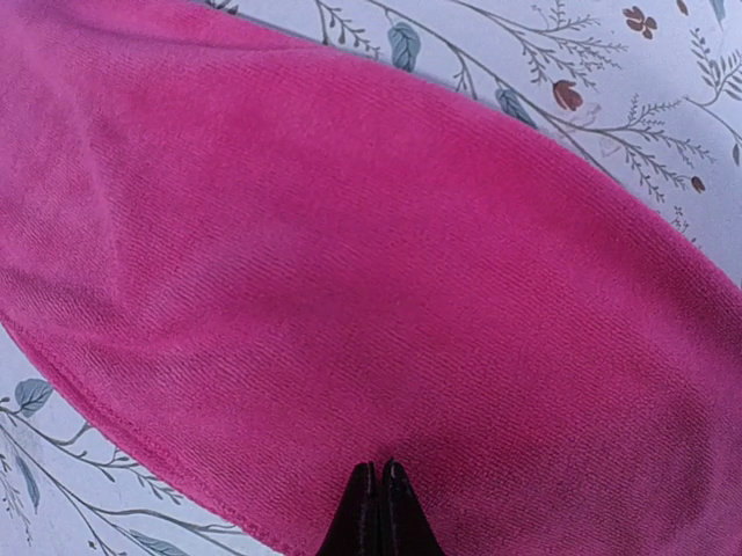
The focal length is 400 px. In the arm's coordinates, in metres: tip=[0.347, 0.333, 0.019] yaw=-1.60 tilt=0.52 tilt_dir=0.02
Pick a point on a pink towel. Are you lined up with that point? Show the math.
Pink towel: pixel (292, 265)
Spot straight below the gripper: (378, 469)
Error right in the image ≈ -0.022 m
Error up in the image ≈ 0.055 m
Image right, in the arm's axes = (cos(yaw), sin(yaw)) = (cos(-1.60), sin(-1.60)) = (-0.029, -1.000)
Image up, in the arm's axes = (-sin(yaw), cos(yaw)) = (1.000, -0.029)
Move = error right × image right + error up × image up = -0.022 × (-0.029, -1.000) + 0.055 × (1.000, -0.029) = (0.056, 0.020) m
Target = tip + move = (0.347, 0.333) + (0.056, 0.020) = (0.403, 0.353) m
Length of the move = √(0.056² + 0.020²) = 0.059 m
Lined up (within 0.02 m)? 0.059 ≥ 0.02, so no
